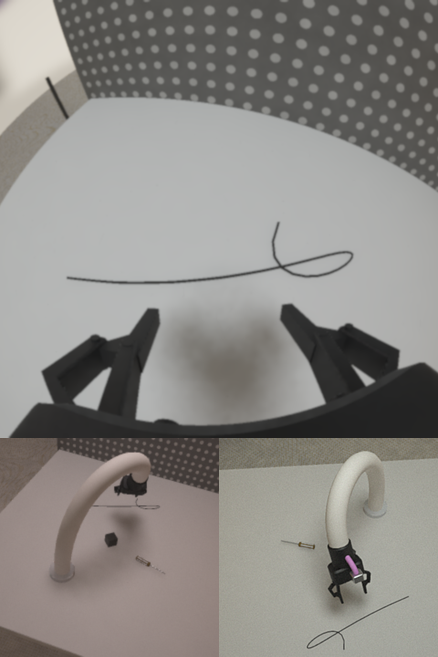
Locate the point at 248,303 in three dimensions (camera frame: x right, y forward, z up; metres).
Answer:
(0.032, 0.202, -0.089)

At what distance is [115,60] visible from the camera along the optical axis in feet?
0.998

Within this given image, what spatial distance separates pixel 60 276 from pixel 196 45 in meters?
0.419

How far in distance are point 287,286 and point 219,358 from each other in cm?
10.7

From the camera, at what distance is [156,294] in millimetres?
202

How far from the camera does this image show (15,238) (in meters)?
0.218

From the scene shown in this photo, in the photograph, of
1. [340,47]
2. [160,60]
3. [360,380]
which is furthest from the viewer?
[160,60]

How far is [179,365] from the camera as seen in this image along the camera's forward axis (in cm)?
16.7

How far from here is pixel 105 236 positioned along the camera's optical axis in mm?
230

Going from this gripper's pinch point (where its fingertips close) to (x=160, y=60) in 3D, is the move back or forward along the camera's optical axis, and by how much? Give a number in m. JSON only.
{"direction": "forward", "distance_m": 0.196}

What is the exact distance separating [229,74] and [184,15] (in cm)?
13.7

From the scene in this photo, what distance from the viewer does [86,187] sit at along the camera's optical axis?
0.875 ft

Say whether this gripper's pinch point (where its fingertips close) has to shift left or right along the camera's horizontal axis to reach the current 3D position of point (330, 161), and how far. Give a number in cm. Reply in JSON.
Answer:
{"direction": "right", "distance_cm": 19.1}

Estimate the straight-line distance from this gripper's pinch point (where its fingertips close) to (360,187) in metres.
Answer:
0.315

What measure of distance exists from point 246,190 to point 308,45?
259 millimetres

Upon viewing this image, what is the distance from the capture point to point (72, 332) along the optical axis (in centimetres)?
17.0

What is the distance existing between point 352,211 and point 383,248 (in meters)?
0.076

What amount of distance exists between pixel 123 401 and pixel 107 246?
0.221 metres

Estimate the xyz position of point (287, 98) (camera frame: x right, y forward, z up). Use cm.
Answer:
(12.7, 31.5, 21.7)

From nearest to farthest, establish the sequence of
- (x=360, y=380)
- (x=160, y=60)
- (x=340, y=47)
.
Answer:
1. (x=360, y=380)
2. (x=340, y=47)
3. (x=160, y=60)

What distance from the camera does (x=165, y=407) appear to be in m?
0.142

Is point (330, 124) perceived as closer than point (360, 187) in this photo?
No

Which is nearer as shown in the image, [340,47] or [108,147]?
[340,47]

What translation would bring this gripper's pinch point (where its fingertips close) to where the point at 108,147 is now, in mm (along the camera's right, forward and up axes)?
(-195, 204, 183)

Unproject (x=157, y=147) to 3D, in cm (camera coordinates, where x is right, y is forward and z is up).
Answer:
(-9.9, 30.6, 11.7)

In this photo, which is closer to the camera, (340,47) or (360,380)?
(360,380)

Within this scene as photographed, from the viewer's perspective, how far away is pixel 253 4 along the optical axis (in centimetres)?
17.8
